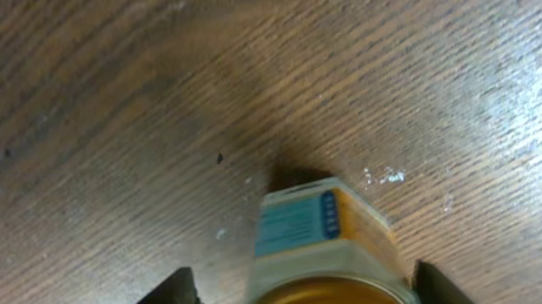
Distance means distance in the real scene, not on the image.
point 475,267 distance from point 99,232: 124 mm
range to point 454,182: 110 mm
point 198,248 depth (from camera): 126 mm
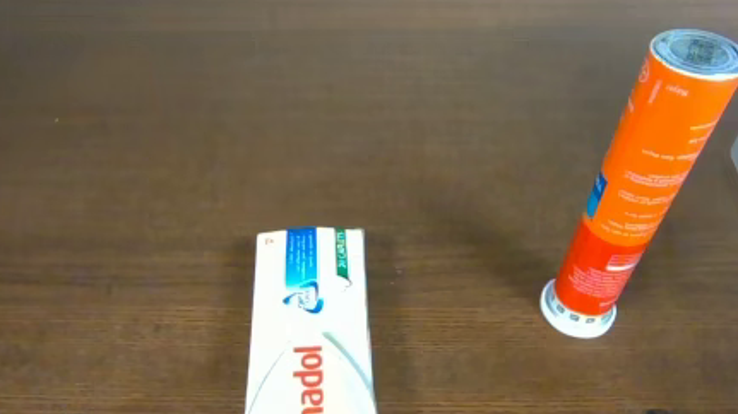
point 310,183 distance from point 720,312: 227 mm
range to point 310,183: 335 mm
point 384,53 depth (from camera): 441 mm
